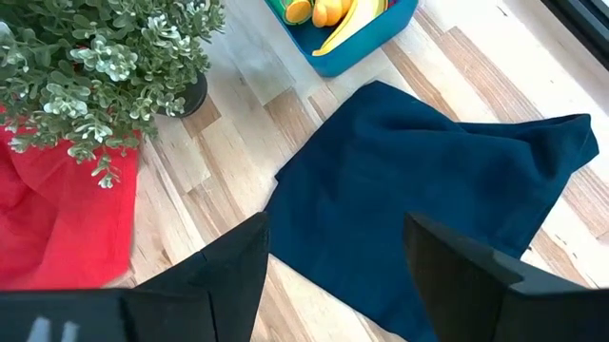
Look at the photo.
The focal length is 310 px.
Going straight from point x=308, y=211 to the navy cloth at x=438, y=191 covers 12.1cm.
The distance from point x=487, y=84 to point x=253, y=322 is 29.8cm.
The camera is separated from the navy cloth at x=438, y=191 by 27.7cm.
